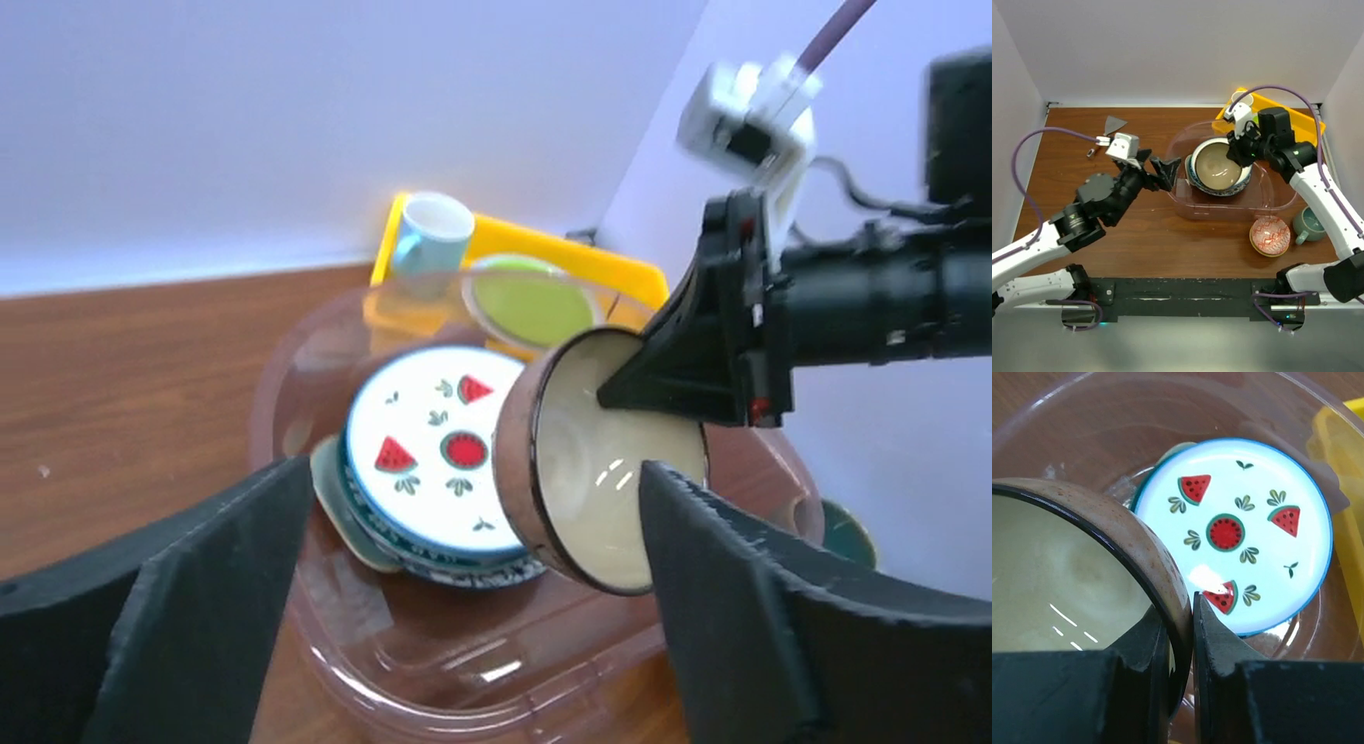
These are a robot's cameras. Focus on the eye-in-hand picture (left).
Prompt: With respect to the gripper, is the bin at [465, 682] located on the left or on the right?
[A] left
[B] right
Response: [A] left

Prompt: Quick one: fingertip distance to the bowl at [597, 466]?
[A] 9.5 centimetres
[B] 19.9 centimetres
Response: [B] 19.9 centimetres

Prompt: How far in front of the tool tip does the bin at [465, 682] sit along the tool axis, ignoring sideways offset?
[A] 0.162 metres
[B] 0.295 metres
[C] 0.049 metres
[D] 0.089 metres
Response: [C] 0.049 metres

